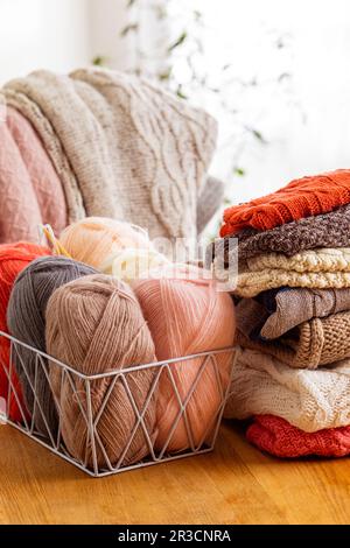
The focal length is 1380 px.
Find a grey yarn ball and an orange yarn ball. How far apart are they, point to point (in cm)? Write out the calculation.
Grey yarn ball: at (35, 329), depth ≈ 121.2 cm
Orange yarn ball: at (186, 336), depth ≈ 117.7 cm
Difference across the image ≈ 13.2 cm
Depth difference = 121.2 - 117.7 = 3.5 cm
Straight-line distance = √(difference across the image² + depth difference²) = √(13.2² + 3.5²) = 13.7 cm
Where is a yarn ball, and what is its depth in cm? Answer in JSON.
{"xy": [98, 349], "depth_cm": 114.2}
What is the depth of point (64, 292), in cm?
115.8
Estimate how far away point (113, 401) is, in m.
1.155
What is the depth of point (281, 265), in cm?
120.7
